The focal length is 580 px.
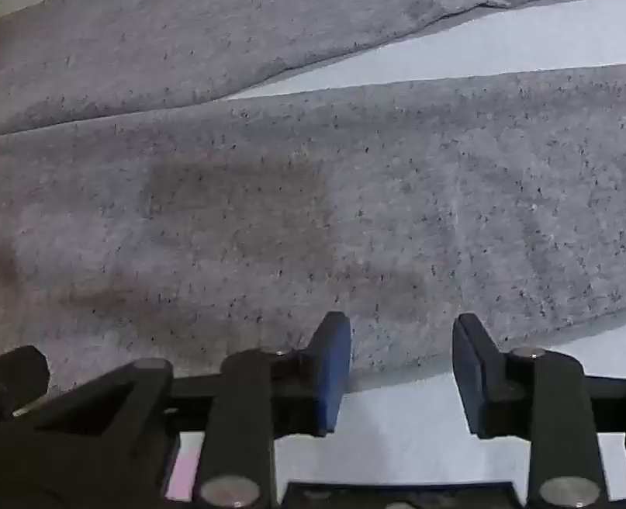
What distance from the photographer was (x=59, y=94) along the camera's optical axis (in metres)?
0.395

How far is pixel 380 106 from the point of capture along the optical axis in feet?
1.092

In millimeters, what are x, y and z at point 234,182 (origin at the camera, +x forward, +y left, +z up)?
(326, 45, 40)

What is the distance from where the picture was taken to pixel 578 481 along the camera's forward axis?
0.057 metres

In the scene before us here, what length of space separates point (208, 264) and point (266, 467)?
24.3 cm

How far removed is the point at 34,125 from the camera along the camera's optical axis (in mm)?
385

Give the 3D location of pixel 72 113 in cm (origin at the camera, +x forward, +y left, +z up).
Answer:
(38.4, 17.9, 9.7)

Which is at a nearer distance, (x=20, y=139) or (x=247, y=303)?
(x=247, y=303)

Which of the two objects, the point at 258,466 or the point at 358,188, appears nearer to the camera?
the point at 258,466

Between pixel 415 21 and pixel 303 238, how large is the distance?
19.4cm

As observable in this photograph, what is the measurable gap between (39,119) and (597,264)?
1.256 ft

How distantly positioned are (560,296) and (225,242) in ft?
0.576

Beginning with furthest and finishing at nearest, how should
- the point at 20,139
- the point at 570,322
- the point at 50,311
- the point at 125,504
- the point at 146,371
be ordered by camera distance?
the point at 20,139 > the point at 50,311 > the point at 570,322 > the point at 146,371 > the point at 125,504

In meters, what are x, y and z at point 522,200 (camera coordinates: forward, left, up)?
(0.287, -0.110, 0.027)

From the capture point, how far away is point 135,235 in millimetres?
320

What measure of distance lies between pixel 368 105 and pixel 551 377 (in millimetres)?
276

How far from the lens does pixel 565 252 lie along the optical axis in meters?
0.268

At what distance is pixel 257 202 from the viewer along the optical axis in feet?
1.036

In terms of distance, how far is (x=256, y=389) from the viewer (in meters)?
0.084

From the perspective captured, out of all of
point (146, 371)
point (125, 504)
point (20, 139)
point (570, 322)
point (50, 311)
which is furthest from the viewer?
point (20, 139)

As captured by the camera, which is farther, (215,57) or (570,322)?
(215,57)

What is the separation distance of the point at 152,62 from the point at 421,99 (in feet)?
0.700

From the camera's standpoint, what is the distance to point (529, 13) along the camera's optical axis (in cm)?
37.1
